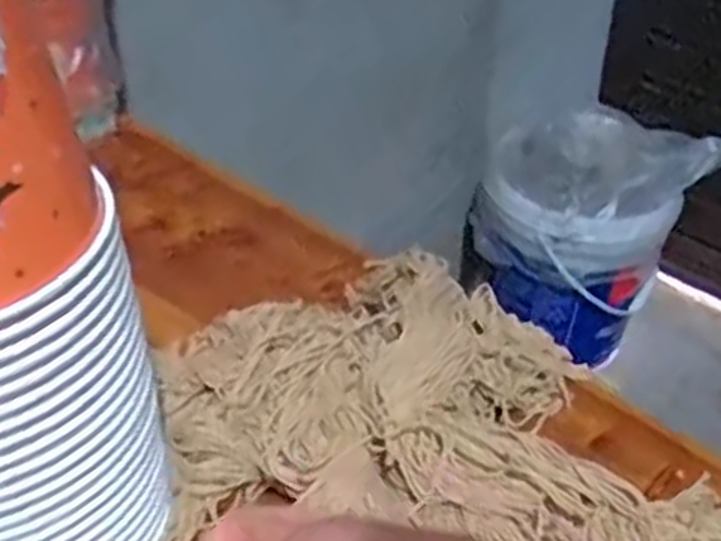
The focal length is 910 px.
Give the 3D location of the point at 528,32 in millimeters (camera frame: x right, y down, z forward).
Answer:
(273, -375, 1501)

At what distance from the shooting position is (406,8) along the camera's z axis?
65.83 inches

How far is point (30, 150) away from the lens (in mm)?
353

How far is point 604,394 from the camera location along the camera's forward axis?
22.26 inches

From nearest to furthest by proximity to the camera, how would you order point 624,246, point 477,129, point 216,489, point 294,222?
1. point 216,489
2. point 294,222
3. point 624,246
4. point 477,129

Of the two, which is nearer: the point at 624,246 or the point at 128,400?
the point at 128,400

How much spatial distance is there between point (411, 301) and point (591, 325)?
1.092 metres

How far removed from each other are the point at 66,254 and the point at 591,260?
1127 millimetres

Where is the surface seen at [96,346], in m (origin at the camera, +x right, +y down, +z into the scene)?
(-0.119, 0.037, 0.432)

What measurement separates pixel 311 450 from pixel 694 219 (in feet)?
4.516

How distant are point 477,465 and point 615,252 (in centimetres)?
105.6

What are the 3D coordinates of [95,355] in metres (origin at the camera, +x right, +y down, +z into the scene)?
(-0.120, 0.041, 0.433)

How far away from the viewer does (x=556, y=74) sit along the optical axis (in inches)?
60.04

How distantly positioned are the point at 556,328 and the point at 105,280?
47.60 inches

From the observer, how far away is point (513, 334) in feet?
1.899

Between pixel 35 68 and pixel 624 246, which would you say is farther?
pixel 624 246

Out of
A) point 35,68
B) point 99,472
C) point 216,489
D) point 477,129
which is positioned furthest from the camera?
point 477,129

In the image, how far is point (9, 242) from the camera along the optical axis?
1.142 feet

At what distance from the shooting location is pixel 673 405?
1.587 metres

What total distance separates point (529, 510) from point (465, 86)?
1.334 meters

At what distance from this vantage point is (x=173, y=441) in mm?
508

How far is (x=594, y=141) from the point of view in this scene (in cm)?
146.4
